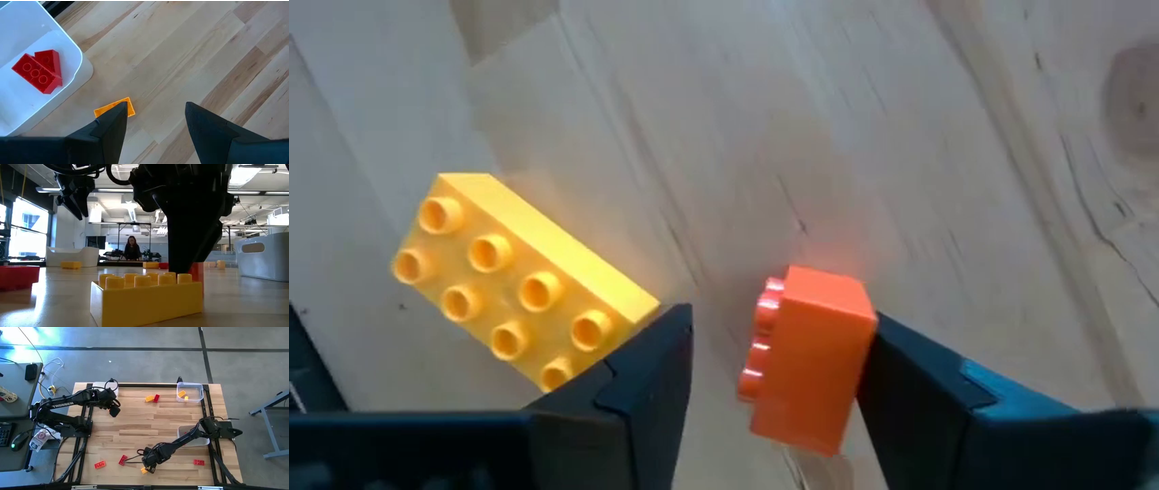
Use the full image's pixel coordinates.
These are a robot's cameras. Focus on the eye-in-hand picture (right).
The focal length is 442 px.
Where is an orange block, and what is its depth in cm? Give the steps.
Position in the image: (813, 356)
Endpoints: (752, 340), (861, 373)
Size in the image = sqrt((861 - 752)^2 + (373 - 340)^2) = 114 px
Physical size ≈ 2.4 cm
Depth = focal length * physical size / size in the image = 442 * 2.4 / 114 = 9.3 cm
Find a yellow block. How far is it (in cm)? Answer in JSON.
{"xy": [522, 300], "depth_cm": 10.7}
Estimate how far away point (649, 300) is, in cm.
12.3
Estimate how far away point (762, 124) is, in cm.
11.5
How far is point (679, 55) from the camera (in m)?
0.12
